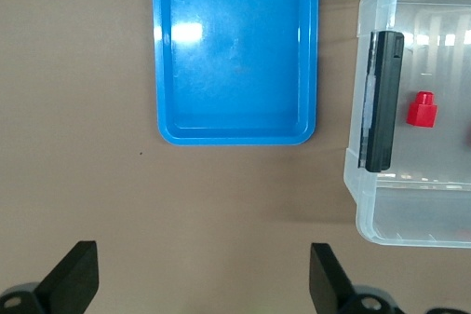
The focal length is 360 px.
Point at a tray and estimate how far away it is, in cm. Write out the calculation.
Position in the image: (236, 40)
Edge pixels: (154, 41), (317, 39)
Apparent span = sqrt((317 - 154)**2 + (41 - 39)**2) = 163 px
Real span ~ 26.7 cm
Distance from the camera = focal length * real span / apparent span = 360 * 26.7 / 163 = 59.0 cm
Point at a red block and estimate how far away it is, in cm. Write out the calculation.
Position in the image: (421, 110)
Edge pixels: (419, 127), (426, 91)
Apparent span = sqrt((426 - 419)**2 + (127 - 91)**2) = 37 px
Real span ~ 5.9 cm
Distance from the camera = focal length * real span / apparent span = 360 * 5.9 / 37 = 57.4 cm
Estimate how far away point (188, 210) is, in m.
0.663
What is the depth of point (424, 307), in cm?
68.5
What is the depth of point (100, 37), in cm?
61.3
